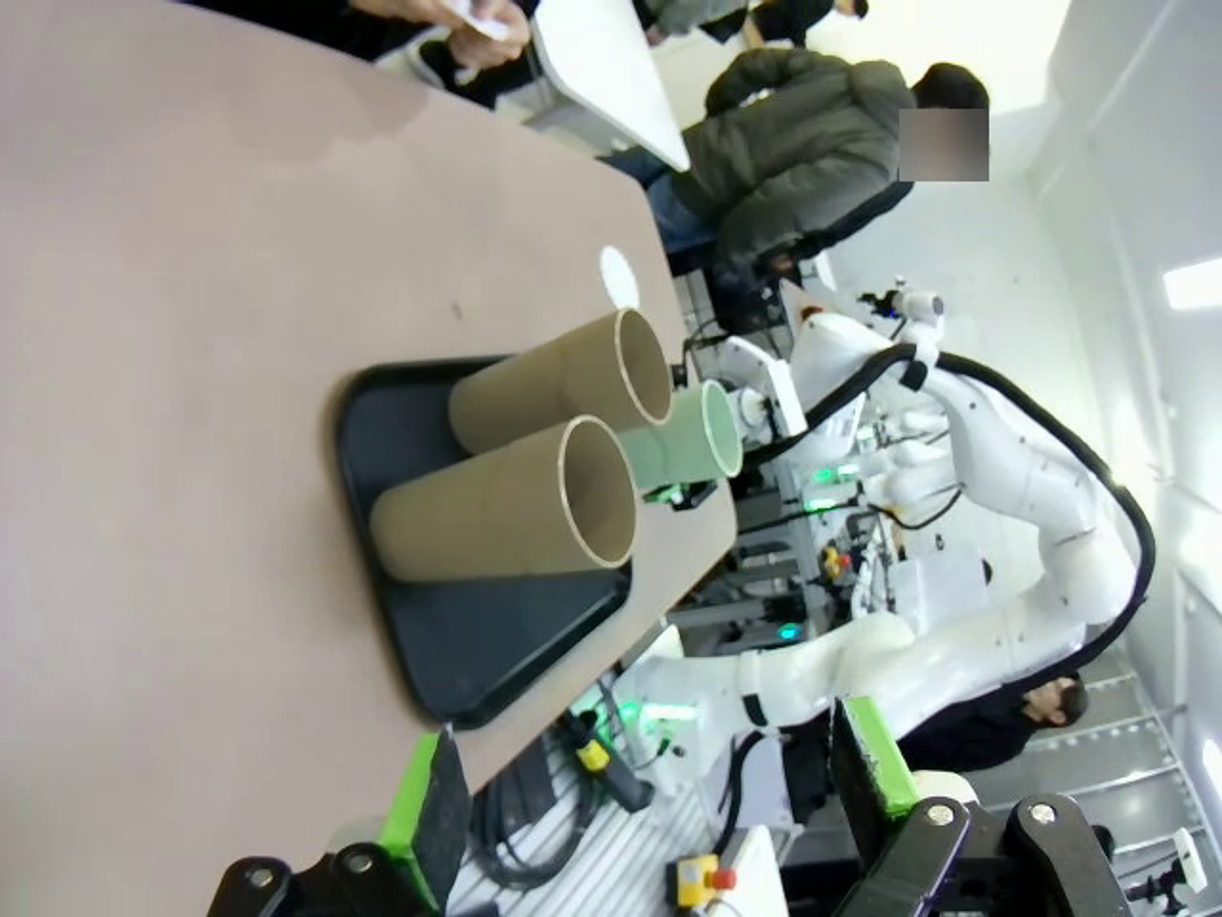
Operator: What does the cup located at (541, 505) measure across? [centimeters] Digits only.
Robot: 6.6
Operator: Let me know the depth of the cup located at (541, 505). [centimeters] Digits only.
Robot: 32.9
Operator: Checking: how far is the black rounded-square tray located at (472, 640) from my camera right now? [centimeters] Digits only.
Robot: 46.4
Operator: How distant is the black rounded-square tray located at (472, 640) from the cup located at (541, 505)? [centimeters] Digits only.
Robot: 17.9
